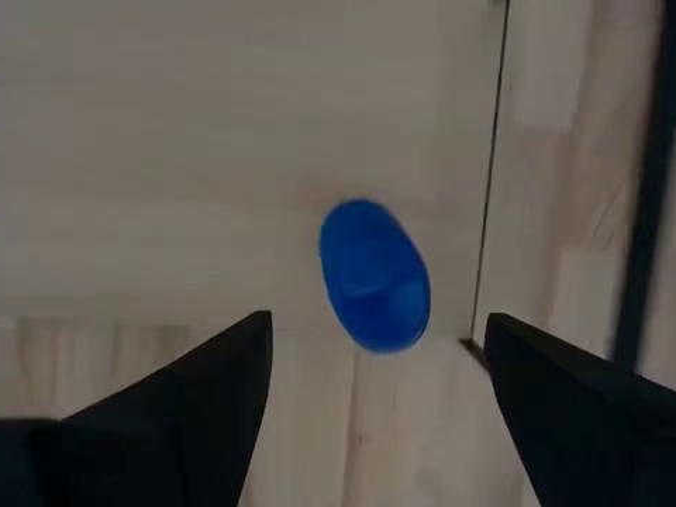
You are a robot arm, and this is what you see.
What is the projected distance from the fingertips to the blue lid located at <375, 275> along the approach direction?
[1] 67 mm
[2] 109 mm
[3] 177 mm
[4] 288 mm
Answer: 1
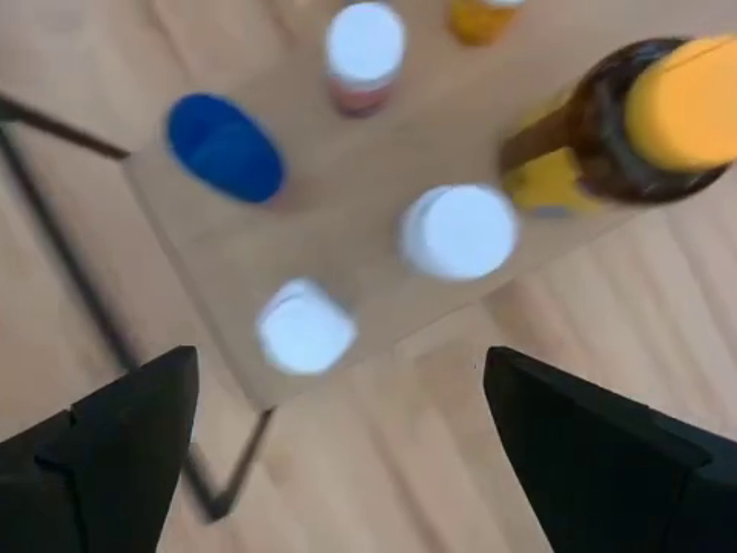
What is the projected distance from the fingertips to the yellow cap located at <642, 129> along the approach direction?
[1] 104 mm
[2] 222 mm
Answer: 1
